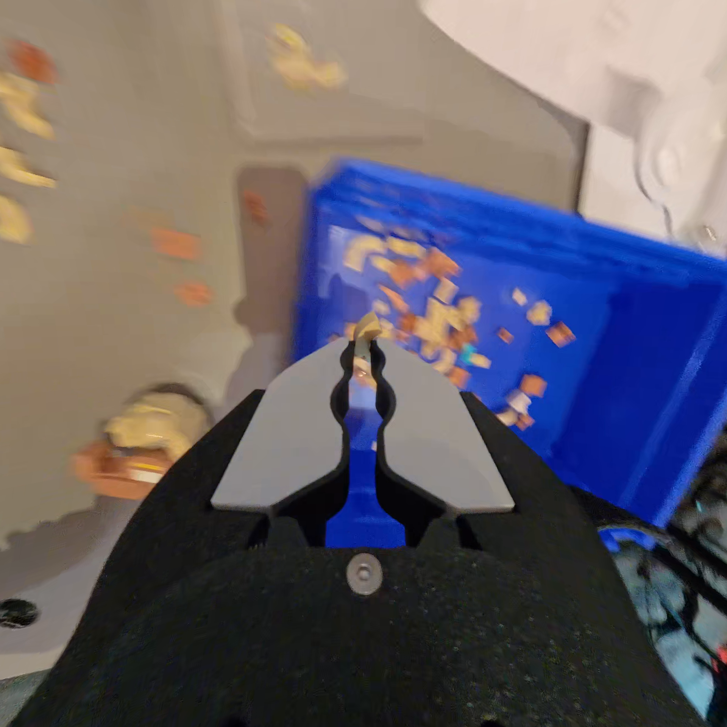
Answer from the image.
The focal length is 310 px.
Along the camera's viewing axis, the spot at column 253, row 7 is 178 mm out.
Along the camera's viewing axis, the spot at column 401, row 435 is 80 mm out.
Along the camera's viewing axis, the spot at column 627, row 56 is 221 mm out.
Along the camera's viewing axis, the spot at column 505, row 397 is 297 mm out.
Along the camera's viewing axis, the spot at column 633, row 459 is 259 mm out.
Along the camera's viewing axis, the spot at column 675, row 361 is 235 mm out.
